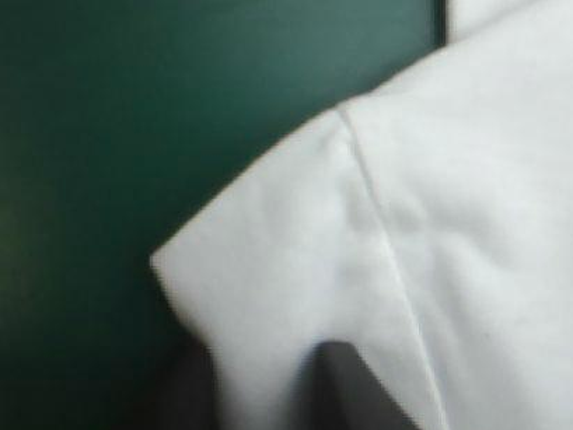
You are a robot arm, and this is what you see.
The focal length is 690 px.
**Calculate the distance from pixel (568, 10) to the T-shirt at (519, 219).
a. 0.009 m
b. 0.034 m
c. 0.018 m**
b. 0.034 m

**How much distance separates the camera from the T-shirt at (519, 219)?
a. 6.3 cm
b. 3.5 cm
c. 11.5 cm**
c. 11.5 cm

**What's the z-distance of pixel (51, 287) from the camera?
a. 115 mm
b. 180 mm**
a. 115 mm

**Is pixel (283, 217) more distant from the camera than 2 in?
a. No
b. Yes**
b. Yes

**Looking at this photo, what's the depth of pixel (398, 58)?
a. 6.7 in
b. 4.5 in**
b. 4.5 in

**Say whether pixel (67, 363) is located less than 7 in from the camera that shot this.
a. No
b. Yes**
b. Yes

